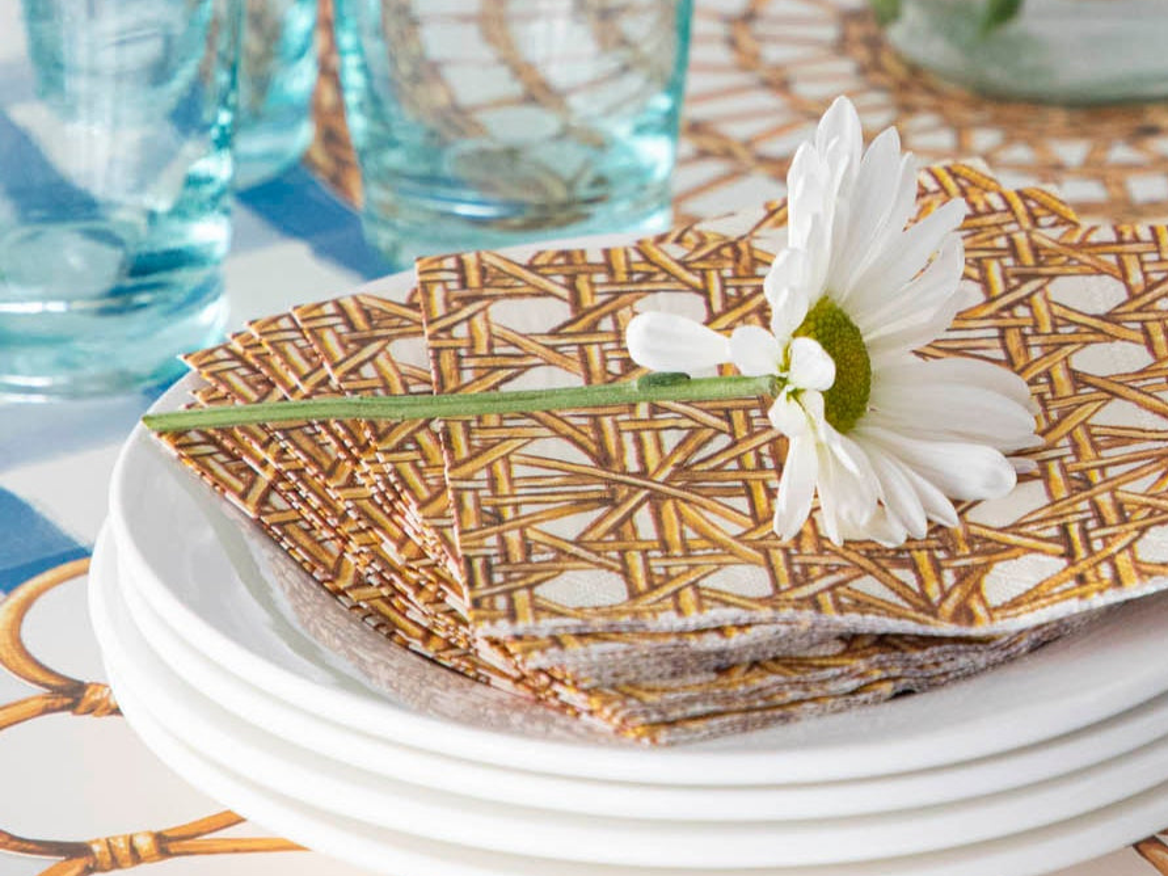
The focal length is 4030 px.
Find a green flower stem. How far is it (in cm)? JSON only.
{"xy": [460, 405], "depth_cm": 56.7}
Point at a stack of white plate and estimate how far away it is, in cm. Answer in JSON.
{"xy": [703, 800], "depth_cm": 51.9}
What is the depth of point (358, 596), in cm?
56.4
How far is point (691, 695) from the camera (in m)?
0.533
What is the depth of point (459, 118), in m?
0.730
